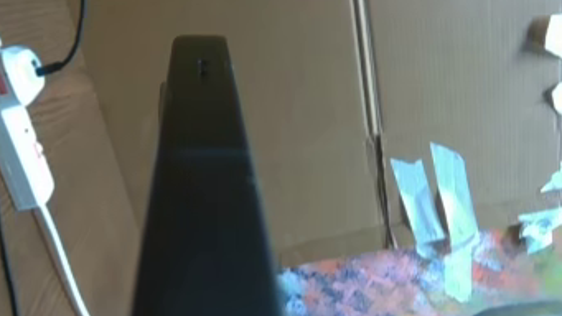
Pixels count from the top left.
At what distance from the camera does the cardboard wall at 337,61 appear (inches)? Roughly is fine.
36 inches, roughly.
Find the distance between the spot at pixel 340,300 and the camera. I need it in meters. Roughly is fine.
About 1.05 meters.
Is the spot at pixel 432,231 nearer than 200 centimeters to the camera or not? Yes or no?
Yes
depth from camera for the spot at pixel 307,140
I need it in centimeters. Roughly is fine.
Roughly 94 centimeters.
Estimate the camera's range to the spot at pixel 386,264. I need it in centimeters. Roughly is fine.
About 103 centimeters from the camera.
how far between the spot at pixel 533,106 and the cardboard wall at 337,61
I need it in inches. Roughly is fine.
They're about 13 inches apart.
